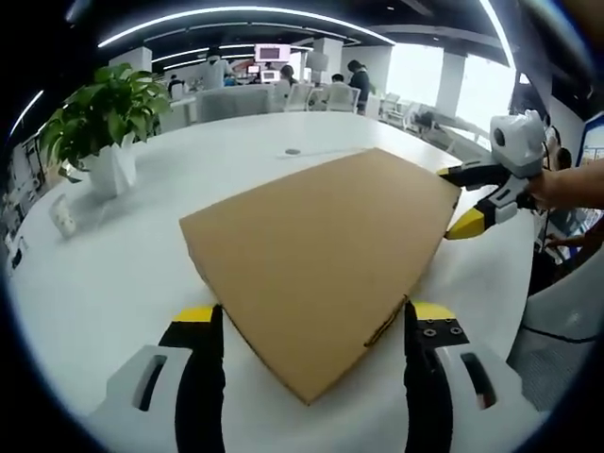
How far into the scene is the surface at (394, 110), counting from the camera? Maybe 146.9 inches.
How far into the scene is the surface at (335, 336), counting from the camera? Maybe 3.3 inches.
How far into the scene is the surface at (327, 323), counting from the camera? Maybe 3.5 inches.
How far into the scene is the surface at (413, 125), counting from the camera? Maybe 148.2 inches.
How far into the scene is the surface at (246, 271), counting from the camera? Maybe 4.2 inches.
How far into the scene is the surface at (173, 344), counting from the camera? Maybe 2.3 inches.
